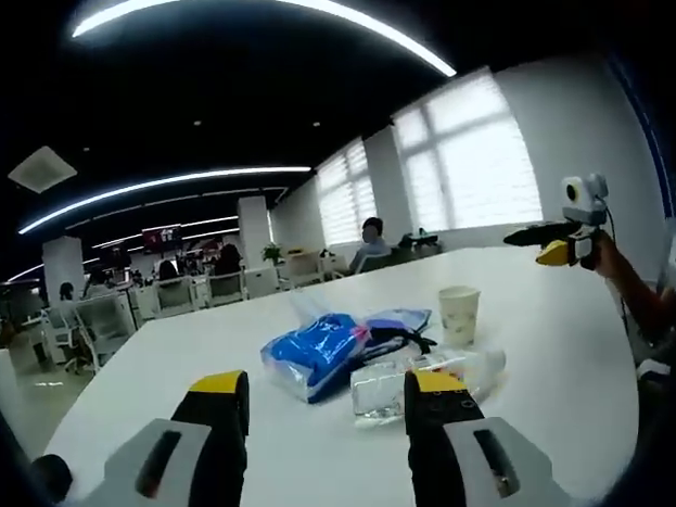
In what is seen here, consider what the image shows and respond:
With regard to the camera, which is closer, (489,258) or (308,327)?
(308,327)

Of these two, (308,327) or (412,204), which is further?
(412,204)

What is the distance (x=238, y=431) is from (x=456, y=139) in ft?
9.65

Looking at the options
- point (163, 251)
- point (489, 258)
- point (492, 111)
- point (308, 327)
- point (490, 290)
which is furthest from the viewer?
point (163, 251)

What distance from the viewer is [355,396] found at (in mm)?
196

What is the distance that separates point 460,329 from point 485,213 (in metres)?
2.34

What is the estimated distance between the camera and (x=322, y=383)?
245 millimetres

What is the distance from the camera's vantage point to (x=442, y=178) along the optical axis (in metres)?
2.51

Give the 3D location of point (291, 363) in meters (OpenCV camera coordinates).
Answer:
(-0.058, 0.136, 0.259)

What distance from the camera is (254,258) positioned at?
497.3 centimetres

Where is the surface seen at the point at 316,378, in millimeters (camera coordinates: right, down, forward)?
(-25, 148, 244)

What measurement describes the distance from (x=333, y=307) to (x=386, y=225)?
2.97 meters

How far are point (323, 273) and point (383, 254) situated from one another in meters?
1.07

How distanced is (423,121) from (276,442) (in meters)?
3.29

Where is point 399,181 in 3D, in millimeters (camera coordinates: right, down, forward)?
(879, -1024, 3086)

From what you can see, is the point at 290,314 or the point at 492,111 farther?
the point at 492,111

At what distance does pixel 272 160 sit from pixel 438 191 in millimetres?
3144

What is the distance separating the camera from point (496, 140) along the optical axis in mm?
1782

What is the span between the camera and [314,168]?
500.4 centimetres

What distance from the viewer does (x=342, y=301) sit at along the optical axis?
28.71 inches

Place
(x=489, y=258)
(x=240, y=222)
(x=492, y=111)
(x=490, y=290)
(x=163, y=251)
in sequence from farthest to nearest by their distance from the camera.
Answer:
(x=240, y=222)
(x=163, y=251)
(x=492, y=111)
(x=489, y=258)
(x=490, y=290)

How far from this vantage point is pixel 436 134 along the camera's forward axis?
7.908 ft

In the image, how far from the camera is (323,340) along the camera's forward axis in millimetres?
282
